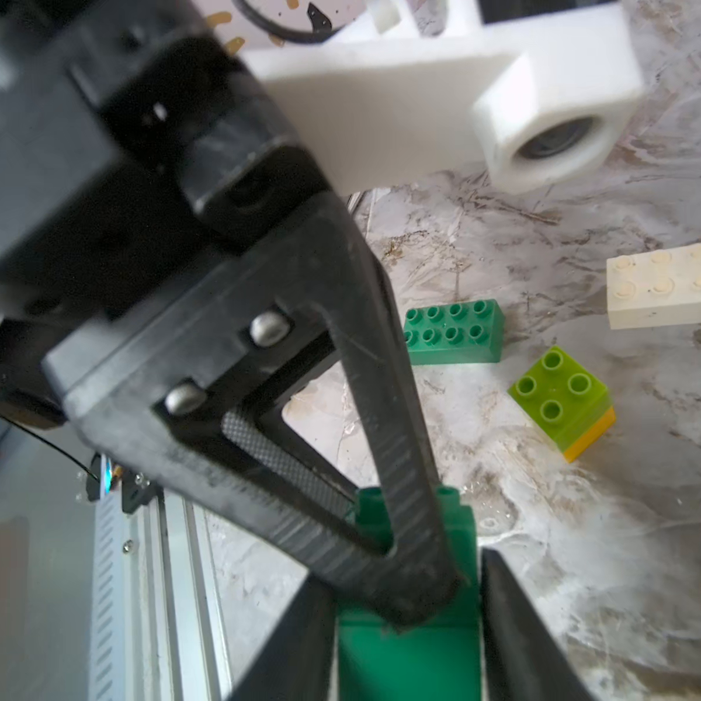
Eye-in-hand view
Q: Lateral shift needed to align the end effector with the small dark green lego brick at column 454, row 332?
a) 2.6 cm to the left b) 2.6 cm to the right
A: b)
Q: how far do the fingers have to go forward to get to the small dark green lego brick at column 454, row 332
a) 11.2 cm b) 8.0 cm c) 22.1 cm d) 15.8 cm
A: d)
